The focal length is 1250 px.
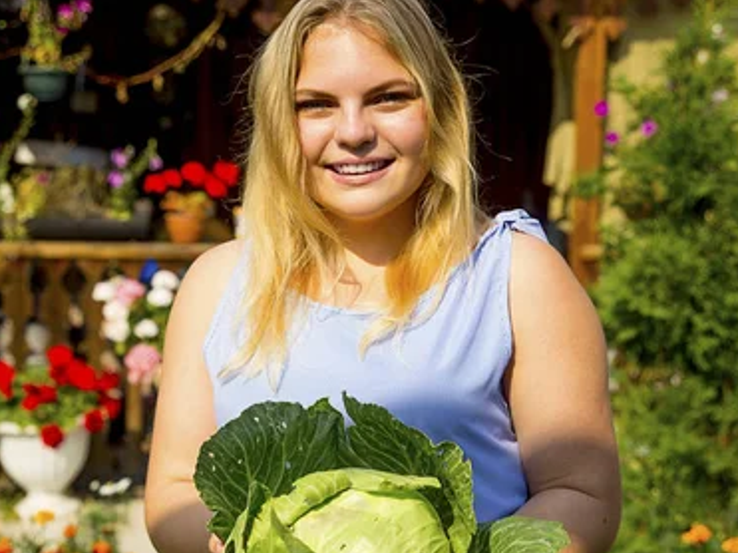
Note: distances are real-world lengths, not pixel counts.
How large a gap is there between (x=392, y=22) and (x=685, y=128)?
381 centimetres

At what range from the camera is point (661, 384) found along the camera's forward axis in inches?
210

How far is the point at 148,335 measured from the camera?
6276 millimetres

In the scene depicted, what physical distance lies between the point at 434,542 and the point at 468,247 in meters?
0.45

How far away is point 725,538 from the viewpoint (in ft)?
13.5

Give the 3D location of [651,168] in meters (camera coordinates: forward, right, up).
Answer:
(5.35, 1.20, 0.46)

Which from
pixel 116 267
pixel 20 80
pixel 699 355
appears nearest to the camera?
pixel 699 355

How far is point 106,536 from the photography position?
4.05 meters

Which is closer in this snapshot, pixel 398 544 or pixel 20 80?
pixel 398 544

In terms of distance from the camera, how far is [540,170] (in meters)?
9.64

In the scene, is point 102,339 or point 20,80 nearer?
point 102,339

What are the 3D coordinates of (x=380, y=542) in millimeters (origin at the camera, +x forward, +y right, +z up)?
(1444, 14, -309)

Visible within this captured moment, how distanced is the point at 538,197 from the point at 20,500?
16.0 ft

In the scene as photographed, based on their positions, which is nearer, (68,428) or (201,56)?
(68,428)

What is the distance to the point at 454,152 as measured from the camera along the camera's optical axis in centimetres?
175

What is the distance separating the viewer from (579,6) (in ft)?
22.8

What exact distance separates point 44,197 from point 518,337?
5489 millimetres

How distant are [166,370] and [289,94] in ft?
1.46

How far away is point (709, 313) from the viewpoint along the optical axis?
5.10 metres

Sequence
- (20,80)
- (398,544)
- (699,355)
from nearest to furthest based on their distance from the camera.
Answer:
(398,544) < (699,355) < (20,80)

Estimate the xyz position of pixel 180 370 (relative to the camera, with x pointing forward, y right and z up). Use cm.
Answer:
(180, -27, -14)

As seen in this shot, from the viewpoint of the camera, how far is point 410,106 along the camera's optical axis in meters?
1.70

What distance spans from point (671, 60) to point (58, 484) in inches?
138
